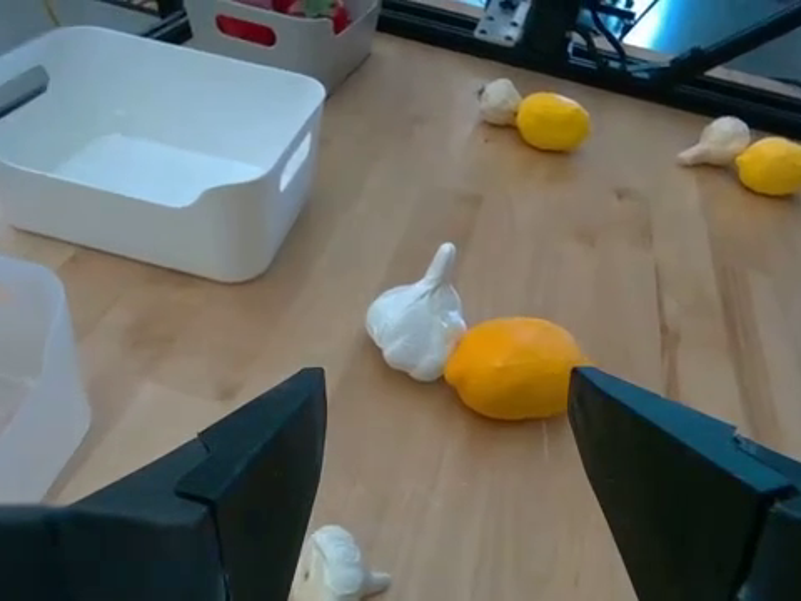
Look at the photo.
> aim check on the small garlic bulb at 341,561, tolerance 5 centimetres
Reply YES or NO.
NO
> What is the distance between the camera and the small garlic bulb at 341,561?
It's roughly 20.9 centimetres from the lens.
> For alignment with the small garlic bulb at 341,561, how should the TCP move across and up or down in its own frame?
Move the gripper 3.2 centimetres to the left and 10.9 centimetres down.
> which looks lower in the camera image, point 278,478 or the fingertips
In the camera image, point 278,478 appears lower than the fingertips.
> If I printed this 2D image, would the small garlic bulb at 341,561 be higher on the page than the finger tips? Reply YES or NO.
NO.
